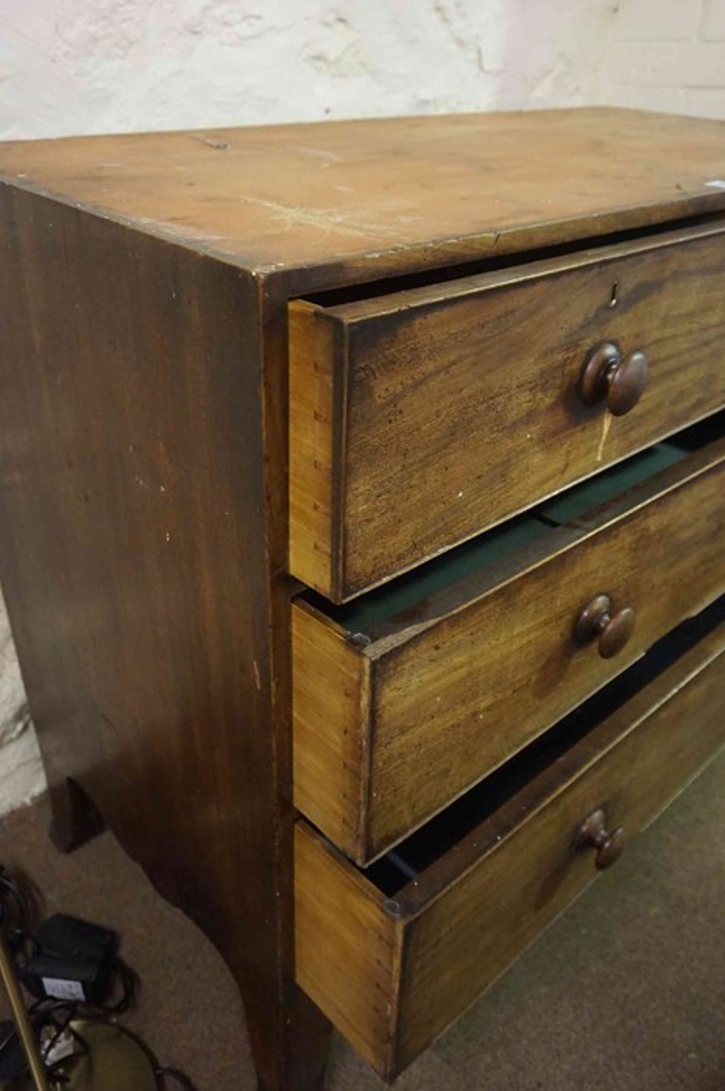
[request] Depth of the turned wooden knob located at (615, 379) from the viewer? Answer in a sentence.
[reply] The distance between the camera and the turned wooden knob located at (615, 379) comes out to 32.1in.
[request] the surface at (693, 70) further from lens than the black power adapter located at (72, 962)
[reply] Yes
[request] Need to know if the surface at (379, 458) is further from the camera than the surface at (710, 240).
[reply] No
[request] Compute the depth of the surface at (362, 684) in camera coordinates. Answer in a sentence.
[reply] The depth of the surface at (362, 684) is 29.8in.
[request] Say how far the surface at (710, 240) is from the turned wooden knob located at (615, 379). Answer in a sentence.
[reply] The 3D distance between the surface at (710, 240) and the turned wooden knob located at (615, 379) comes to 5.1in.
